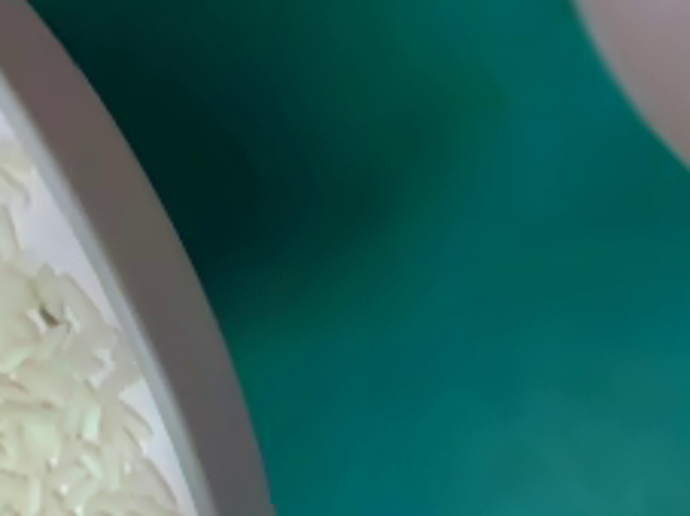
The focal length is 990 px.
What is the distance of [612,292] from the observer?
17.8 cm

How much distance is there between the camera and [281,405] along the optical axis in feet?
0.683

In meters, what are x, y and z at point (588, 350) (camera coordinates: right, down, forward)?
(0.044, 0.017, 0.183)

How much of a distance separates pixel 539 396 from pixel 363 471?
0.138 ft

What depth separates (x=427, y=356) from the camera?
19.4 centimetres

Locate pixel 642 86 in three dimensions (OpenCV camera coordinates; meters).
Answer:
(0.036, -0.020, 0.125)

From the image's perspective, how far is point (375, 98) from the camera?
0.183m

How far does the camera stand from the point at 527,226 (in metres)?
0.180

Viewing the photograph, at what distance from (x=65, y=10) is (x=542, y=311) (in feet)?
0.361

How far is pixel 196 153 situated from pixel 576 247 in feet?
0.247

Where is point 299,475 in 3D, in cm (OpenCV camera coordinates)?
(-1.0, 4.7, 21.2)

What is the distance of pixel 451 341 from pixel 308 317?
0.029m

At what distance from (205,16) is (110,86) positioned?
0.026 metres

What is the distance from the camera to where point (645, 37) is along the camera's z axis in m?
0.129

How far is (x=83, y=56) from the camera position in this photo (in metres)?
0.201

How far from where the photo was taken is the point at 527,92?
0.174 metres

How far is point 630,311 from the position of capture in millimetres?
178

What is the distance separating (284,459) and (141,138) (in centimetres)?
7.4
